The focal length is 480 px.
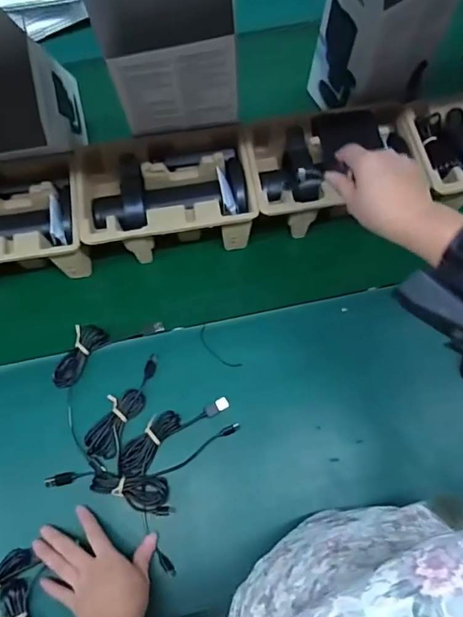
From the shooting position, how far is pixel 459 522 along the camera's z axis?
0.417 metres

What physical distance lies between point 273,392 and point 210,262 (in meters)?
0.227

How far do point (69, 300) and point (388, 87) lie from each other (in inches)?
22.29

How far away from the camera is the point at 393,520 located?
16.00 inches

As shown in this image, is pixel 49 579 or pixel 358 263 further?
pixel 358 263

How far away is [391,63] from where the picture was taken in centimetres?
66.5

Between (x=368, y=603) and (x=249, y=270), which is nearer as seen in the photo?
(x=368, y=603)

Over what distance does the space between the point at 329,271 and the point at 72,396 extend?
40.7 centimetres

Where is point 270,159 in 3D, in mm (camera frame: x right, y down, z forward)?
(56, -212, 687)

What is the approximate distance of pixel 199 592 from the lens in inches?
21.89

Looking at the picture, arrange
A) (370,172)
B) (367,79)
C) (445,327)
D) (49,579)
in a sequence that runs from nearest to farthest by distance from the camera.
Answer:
(445,327) < (370,172) < (49,579) < (367,79)

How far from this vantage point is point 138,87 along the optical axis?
1.903 feet

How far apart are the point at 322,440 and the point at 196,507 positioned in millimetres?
179

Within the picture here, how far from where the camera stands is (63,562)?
1.752ft

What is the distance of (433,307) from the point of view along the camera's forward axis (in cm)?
38.2

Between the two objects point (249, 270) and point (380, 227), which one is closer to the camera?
point (380, 227)

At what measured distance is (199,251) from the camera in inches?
28.73

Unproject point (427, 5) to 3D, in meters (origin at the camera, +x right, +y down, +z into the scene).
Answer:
(0.246, -0.380, 0.603)

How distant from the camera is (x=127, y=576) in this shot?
0.506m

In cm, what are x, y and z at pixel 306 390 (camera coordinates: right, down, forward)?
(10.2, 11.2, 65.4)

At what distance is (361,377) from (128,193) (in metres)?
0.399

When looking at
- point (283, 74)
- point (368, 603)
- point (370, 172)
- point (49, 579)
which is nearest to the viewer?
point (368, 603)

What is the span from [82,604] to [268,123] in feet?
2.017
